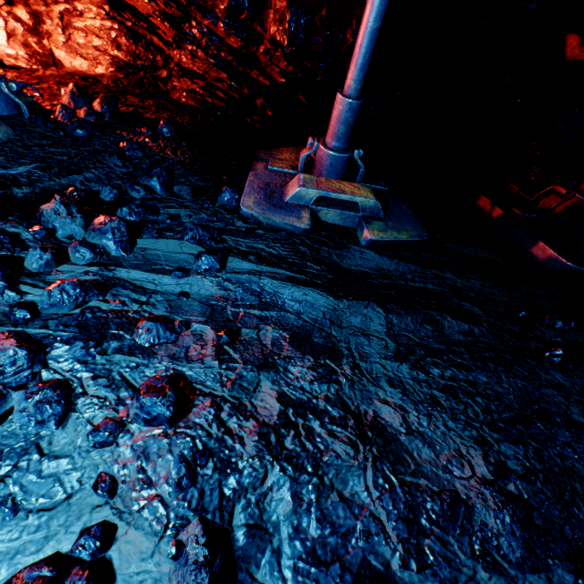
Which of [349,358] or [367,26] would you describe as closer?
[349,358]

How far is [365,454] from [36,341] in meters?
1.63

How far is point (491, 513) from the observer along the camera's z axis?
4.00 feet

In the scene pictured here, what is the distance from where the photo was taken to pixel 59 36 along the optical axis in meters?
4.17

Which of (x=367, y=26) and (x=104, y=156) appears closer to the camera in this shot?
(x=367, y=26)

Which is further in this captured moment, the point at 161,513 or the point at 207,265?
the point at 207,265

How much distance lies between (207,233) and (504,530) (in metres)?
2.29

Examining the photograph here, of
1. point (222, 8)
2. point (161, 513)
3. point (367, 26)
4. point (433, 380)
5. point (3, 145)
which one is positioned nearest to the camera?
point (161, 513)

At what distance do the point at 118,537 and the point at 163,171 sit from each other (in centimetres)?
260

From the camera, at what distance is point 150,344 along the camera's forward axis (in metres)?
1.52

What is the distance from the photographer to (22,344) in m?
1.31

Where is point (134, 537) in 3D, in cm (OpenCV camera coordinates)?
(-54, 84, 100)

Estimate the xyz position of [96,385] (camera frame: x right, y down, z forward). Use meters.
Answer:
(-0.89, 0.43, 1.33)

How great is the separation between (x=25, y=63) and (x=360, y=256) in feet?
18.3

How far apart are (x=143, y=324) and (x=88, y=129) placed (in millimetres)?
2536

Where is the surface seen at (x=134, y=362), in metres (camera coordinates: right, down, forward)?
(-0.78, 0.35, 1.45)

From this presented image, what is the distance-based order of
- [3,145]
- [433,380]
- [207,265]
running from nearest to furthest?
[433,380], [207,265], [3,145]

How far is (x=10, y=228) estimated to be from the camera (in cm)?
190

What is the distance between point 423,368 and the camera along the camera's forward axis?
5.66ft

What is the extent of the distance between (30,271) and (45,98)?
2.91m

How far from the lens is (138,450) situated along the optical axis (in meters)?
1.17

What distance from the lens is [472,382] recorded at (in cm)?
170

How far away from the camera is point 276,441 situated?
1281mm
